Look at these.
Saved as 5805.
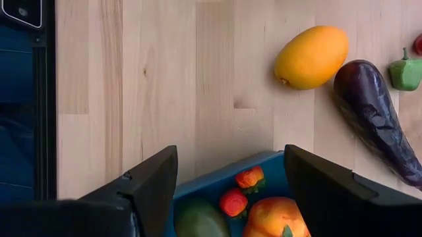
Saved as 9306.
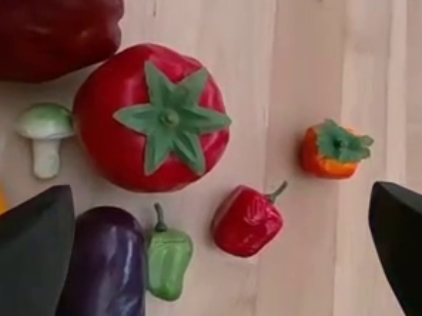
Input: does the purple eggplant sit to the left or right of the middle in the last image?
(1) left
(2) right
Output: (1)
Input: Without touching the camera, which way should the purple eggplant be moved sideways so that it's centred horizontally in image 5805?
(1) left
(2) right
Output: (1)
